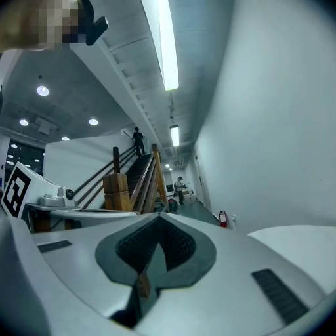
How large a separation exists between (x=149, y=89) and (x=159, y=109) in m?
0.543

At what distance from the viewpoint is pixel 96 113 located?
13.753ft

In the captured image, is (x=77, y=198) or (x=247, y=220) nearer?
(x=247, y=220)

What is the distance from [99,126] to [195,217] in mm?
7077

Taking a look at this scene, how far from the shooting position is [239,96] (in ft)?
2.297

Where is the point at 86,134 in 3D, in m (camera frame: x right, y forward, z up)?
(-5.475, 5.238, 2.274)

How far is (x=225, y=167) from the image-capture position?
1.442 metres

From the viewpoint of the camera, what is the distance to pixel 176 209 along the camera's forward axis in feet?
13.079

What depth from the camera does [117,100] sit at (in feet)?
3.881

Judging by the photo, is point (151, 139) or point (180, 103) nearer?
point (180, 103)

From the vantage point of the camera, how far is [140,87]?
126.5 cm

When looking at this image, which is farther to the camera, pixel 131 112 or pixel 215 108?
pixel 131 112

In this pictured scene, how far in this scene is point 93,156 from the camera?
7.222ft

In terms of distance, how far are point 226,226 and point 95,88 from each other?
6121 millimetres

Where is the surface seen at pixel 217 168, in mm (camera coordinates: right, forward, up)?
(940, 1780, -21)

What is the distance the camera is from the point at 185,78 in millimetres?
1238

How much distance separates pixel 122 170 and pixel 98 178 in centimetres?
129.2
